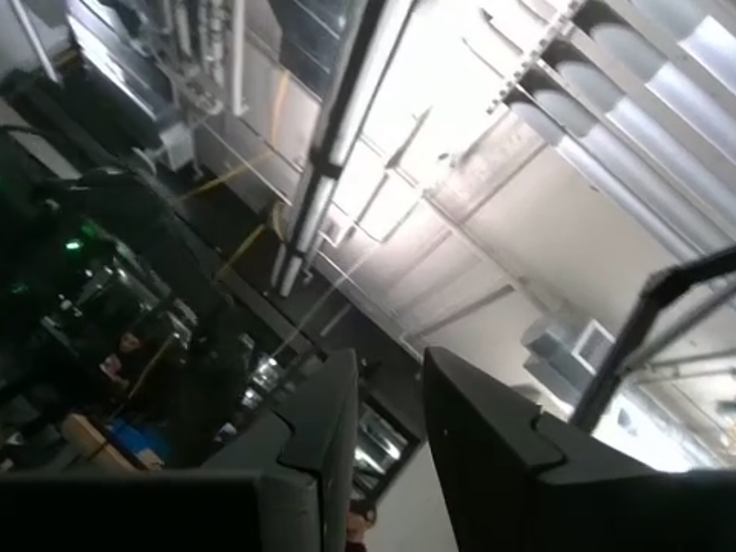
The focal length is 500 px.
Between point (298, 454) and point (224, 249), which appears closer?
point (298, 454)

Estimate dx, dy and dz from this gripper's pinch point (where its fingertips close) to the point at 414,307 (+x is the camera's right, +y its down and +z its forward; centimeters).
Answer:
(33.7, 21.5, 361.0)

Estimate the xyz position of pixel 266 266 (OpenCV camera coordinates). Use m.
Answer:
(-0.861, -0.083, 4.158)

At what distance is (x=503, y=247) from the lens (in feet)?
9.080

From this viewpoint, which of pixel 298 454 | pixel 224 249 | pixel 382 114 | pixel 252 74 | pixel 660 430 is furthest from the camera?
pixel 224 249

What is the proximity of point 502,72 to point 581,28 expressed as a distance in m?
0.388

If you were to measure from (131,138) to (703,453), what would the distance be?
14.968 feet

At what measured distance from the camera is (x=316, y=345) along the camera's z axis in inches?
160.15

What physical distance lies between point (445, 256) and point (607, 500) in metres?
3.111

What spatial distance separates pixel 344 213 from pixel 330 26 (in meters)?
1.371

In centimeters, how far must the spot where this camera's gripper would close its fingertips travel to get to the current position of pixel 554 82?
199.5

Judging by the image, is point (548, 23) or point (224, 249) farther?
point (224, 249)

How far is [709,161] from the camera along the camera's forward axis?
165.7cm

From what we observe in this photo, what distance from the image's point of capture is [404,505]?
12.343 feet

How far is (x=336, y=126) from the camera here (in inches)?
90.42

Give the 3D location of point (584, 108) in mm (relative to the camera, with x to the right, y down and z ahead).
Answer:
(773, -599, 1799)

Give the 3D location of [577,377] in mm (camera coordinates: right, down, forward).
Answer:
(1110, 543, 2667)

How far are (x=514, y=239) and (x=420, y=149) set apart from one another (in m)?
0.693

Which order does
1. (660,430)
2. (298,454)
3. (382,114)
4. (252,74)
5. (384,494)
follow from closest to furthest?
(298,454) < (382,114) < (660,430) < (252,74) < (384,494)

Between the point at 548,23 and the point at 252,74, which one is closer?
the point at 548,23

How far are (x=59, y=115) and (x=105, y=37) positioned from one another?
860 millimetres

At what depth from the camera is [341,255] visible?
3870 millimetres

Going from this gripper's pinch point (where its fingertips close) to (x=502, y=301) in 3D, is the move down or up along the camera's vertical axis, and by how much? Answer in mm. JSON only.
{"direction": "down", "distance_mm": 135}

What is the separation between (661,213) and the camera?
1.892 meters

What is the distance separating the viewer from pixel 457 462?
83 millimetres

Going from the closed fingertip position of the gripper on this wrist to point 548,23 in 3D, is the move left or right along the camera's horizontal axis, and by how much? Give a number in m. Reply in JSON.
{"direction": "right", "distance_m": 0.598}

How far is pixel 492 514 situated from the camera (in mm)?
70
